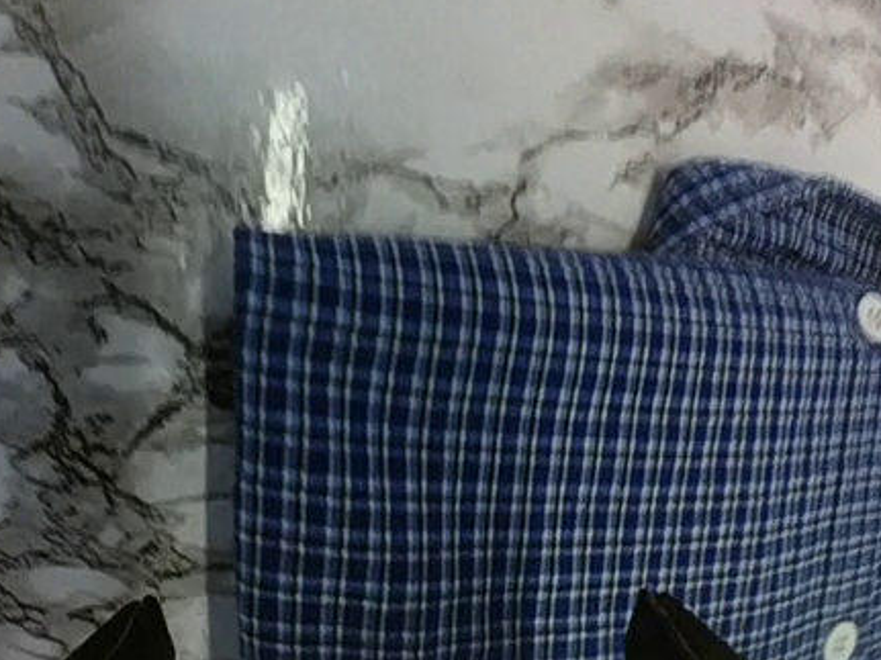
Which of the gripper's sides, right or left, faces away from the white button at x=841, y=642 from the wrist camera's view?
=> left
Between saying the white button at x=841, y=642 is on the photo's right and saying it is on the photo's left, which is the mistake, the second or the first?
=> the second
